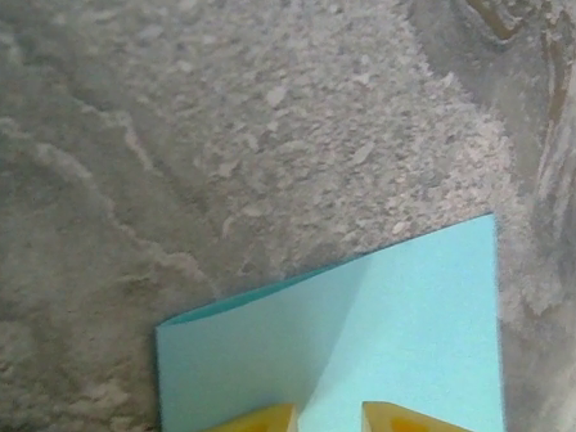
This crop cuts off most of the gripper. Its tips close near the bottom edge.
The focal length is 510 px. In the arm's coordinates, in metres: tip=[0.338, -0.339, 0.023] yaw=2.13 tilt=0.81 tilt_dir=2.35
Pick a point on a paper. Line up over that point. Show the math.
Paper: at (396, 323)
Going straight down, the gripper lands at: (304, 416)
Error right in the picture ≈ 0.028 m
Error up in the picture ≈ 0.009 m
Picture right, in the arm's axes = (cos(yaw), sin(yaw)) = (cos(2.13), sin(2.13)) = (-0.531, 0.848)
Picture up, in the arm's axes = (-sin(yaw), cos(yaw)) = (-0.848, -0.531)
Move = error right · picture right + error up · picture up = 0.028 · (-0.531, 0.848) + 0.009 · (-0.848, -0.531) = (-0.022, 0.019) m
New position = tip + move = (0.338, -0.339) + (-0.022, 0.019) = (0.316, -0.320) m
Length of the move = √((-0.022)² + 0.019²) = 0.029 m
Lined up before moving (within 0.02 m)? 0.029 ≥ 0.02, so no
